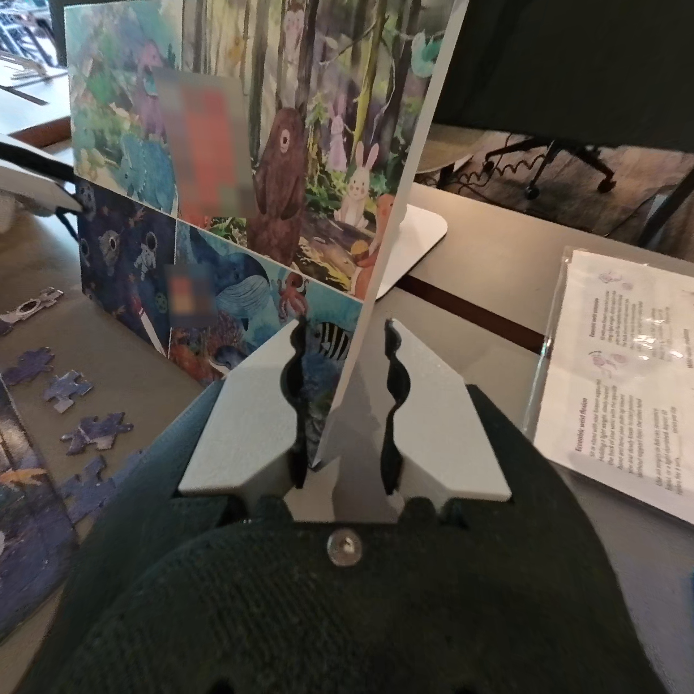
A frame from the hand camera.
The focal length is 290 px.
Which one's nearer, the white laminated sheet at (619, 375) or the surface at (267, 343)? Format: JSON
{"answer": "surface at (267, 343)"}
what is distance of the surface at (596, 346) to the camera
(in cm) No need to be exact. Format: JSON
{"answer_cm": 22}
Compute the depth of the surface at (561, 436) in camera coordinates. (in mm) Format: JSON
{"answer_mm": 184}
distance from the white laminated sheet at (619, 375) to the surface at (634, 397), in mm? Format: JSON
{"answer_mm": 17}
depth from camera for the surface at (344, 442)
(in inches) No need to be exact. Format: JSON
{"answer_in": 8}
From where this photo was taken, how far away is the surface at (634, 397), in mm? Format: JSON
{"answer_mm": 195}
